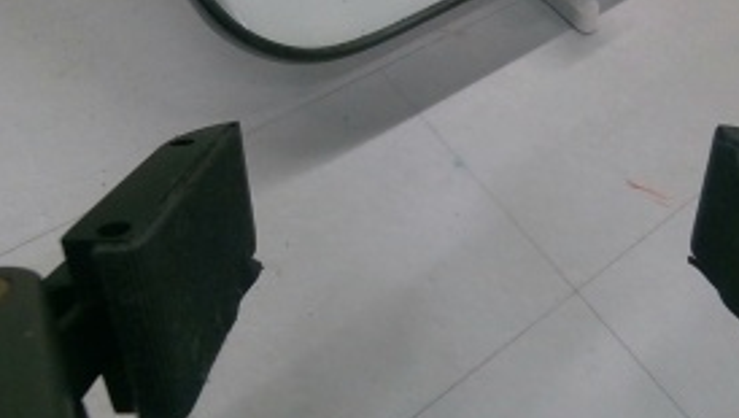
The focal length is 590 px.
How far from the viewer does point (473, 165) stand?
173 millimetres

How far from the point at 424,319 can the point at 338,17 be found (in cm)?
8.1

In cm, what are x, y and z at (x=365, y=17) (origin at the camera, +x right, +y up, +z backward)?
(-0.1, 5.0, -15.5)

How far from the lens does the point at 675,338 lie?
0.147 meters

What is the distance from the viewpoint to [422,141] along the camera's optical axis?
0.178m

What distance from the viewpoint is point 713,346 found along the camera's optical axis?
0.477 ft

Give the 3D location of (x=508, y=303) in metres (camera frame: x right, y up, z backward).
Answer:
(0.037, -0.025, -0.152)

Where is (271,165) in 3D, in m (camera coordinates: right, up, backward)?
(-0.028, 0.012, -0.173)

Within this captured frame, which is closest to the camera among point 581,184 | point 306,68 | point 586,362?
point 586,362

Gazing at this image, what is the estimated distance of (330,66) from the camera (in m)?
0.192

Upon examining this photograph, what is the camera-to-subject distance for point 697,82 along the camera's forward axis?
0.190 m

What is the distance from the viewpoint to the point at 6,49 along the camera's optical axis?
194 millimetres

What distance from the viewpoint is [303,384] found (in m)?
0.142

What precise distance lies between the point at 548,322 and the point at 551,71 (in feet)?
0.289

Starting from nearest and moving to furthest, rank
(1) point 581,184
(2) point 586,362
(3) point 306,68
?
(2) point 586,362, (1) point 581,184, (3) point 306,68

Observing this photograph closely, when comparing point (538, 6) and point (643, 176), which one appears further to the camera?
point (538, 6)

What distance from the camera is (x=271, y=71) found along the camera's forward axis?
0.191 m

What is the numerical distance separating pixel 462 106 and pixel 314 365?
0.092m

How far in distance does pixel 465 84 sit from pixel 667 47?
0.255 ft

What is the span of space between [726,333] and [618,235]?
3.8 cm

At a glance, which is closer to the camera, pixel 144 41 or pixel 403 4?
pixel 403 4

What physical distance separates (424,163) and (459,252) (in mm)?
30
